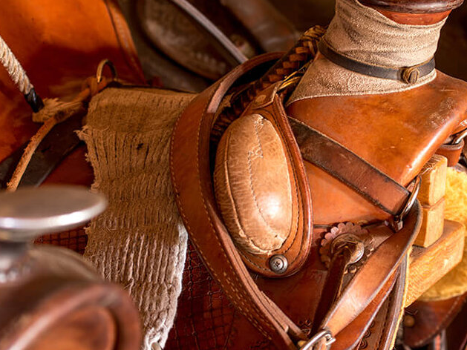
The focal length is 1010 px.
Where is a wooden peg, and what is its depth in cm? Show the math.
Location: (432, 200)
Edges: (426, 247), (436, 155)
Size in the image = √((436 - 426)² + (247 - 155)²) = 93 px
True size ≈ 12.0 cm
Distance from the camera = focal length × true size / size in the image = 1010 × 12.0 / 93 = 130.3 cm
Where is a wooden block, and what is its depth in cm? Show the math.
Location: (434, 260)
Edges: (406, 305), (462, 225)
Size in the image = √((462 - 406)² + (305 - 225)²) = 98 px
True size ≈ 13.3 cm
Distance from the camera = focal length × true size / size in the image = 1010 × 13.3 / 98 = 137.1 cm
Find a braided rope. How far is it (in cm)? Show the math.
Location: (270, 78)
Edges: (211, 136), (325, 27)
Size in the image = √((325 - 211)² + (136 - 27)²) = 158 px
True size ≈ 20.7 cm
Distance from the camera = focal length × true size / size in the image = 1010 × 20.7 / 158 = 132.3 cm
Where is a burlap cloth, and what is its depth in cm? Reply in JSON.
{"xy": [137, 201], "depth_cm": 131.1}
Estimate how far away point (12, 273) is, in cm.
90.2
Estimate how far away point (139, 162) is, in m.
1.358
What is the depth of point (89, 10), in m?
1.698
